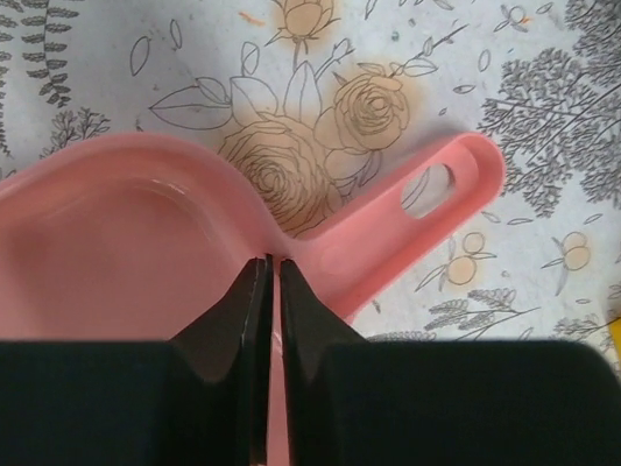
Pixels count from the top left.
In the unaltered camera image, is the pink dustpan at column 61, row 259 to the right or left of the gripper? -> Left
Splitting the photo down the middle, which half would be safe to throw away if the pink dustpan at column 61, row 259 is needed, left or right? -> Right
